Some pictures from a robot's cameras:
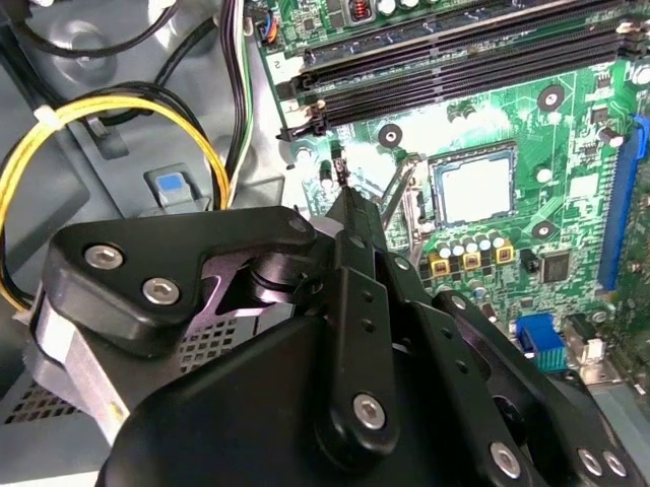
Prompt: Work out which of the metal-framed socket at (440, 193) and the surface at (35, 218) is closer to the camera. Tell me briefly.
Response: That's the surface at (35, 218).

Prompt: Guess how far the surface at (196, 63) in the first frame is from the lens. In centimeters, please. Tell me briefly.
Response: Its depth is about 18.7 centimetres.

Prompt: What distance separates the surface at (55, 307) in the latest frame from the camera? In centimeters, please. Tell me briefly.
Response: Depth: 7.1 centimetres.

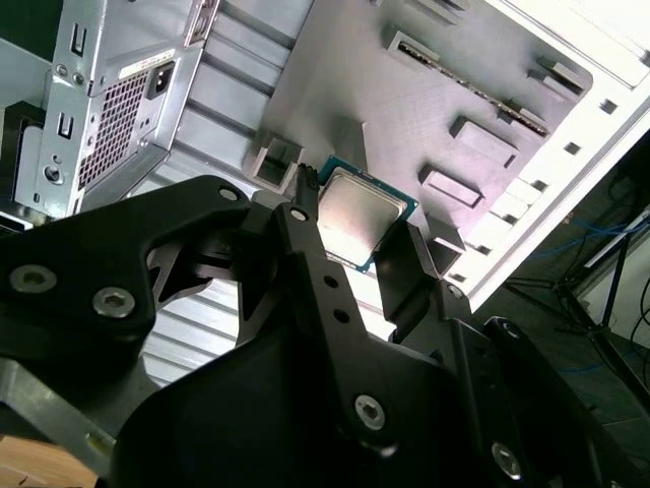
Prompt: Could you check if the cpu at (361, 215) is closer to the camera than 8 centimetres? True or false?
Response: False.

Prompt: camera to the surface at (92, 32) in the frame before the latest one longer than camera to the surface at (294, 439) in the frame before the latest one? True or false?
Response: True.

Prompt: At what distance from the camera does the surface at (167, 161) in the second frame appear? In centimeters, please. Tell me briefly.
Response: Roughly 36.2 centimetres.

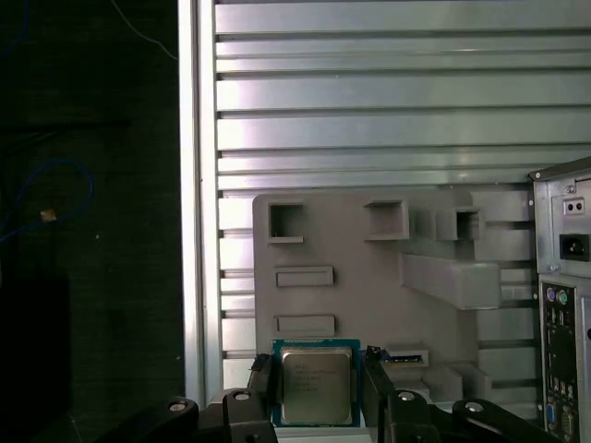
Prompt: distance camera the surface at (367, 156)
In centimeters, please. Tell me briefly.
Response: 37.1 centimetres or so.

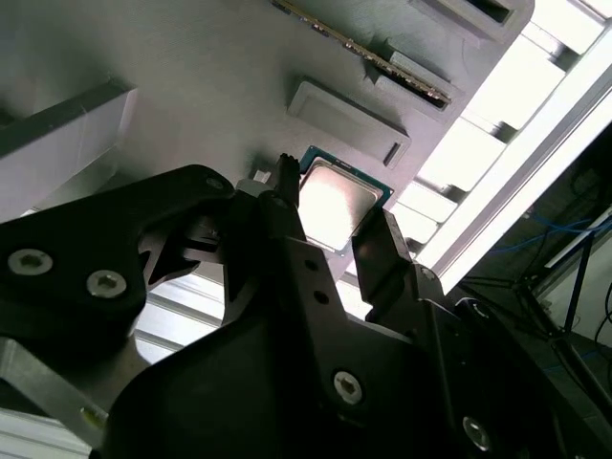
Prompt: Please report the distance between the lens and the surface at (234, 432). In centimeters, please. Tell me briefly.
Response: Somewhere near 5.7 centimetres.

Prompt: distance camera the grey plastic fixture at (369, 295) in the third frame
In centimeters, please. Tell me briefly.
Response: The camera is 35.8 centimetres from the grey plastic fixture at (369, 295) in the third frame.

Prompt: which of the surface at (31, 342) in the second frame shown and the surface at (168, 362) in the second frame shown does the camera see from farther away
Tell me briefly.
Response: The surface at (168, 362) in the second frame shown is the farther one.

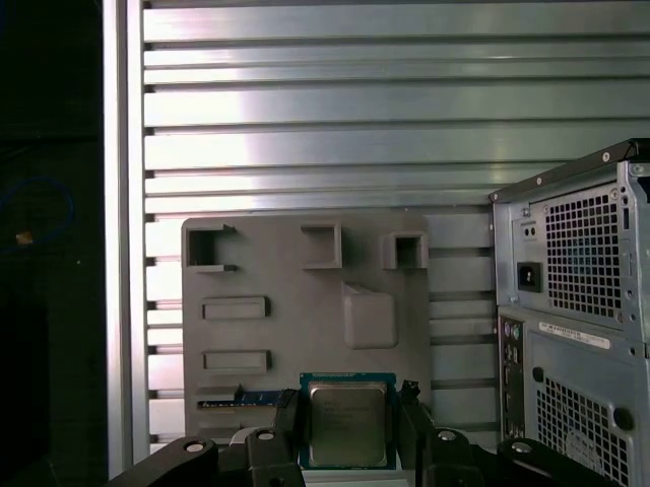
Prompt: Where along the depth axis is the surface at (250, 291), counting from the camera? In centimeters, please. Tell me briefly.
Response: Looks like 35.7 centimetres.

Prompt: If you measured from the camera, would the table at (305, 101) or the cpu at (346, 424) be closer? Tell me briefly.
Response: The cpu sits closer.

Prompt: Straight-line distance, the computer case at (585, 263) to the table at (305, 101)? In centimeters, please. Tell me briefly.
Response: It comes to 26.3 centimetres.

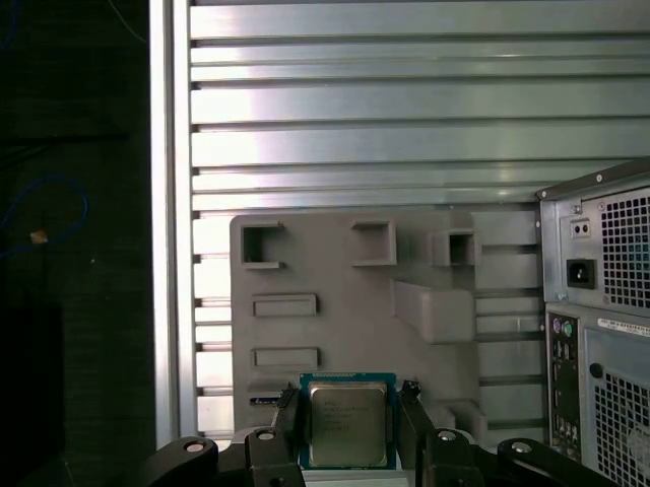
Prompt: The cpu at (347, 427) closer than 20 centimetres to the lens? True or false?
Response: True.

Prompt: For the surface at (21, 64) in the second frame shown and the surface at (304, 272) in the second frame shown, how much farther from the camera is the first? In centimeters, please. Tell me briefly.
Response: Just about 8.2 centimetres.

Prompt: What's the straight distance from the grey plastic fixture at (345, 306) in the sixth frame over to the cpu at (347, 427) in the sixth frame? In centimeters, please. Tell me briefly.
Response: About 22.0 centimetres, straight-line.

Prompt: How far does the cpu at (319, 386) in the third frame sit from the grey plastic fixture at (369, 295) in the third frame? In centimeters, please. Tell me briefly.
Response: Around 21.6 centimetres, point to point.

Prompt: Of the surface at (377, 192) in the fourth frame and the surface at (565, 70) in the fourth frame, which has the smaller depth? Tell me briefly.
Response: The closer one is the surface at (377, 192) in the fourth frame.

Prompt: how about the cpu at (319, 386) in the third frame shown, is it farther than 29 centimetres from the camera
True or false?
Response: False.

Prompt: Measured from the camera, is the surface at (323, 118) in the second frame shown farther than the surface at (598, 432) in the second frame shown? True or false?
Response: True.

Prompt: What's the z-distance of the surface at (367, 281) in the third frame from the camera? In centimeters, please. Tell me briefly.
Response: I'd estimate 35.8 centimetres.

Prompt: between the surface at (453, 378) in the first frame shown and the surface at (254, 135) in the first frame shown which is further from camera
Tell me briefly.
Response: The surface at (254, 135) in the first frame shown.

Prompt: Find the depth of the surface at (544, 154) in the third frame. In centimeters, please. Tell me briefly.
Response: 37.1 centimetres from the camera.

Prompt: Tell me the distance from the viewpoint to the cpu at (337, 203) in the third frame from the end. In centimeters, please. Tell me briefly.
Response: Estimated at 15.5 centimetres.

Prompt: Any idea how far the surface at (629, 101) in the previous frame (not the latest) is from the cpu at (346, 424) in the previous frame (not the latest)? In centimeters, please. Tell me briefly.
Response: My estimate is 40.9 centimetres.

